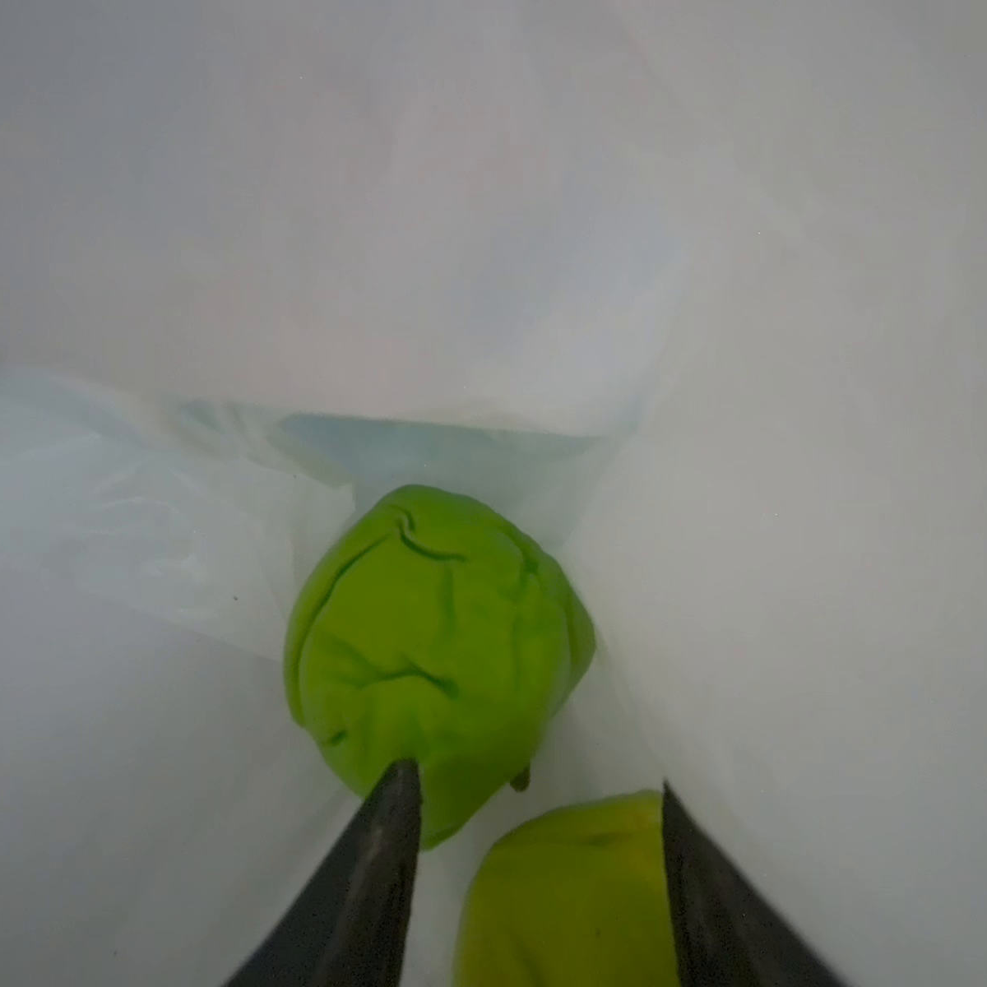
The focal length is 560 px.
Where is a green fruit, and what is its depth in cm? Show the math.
Position in the image: (442, 628)
Opposite edges: (316, 567), (540, 741)
Apparent span = sqrt((540 - 316)**2 + (741 - 567)**2) = 284 px
Real span ~ 6.0 cm
Depth = focal length * real span / apparent span = 560 * 6.0 / 284 = 11.8 cm
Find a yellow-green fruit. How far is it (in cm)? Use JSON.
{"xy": [568, 906], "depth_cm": 11.6}
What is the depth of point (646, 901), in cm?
11.1
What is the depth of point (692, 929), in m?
0.080
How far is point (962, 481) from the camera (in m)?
0.223
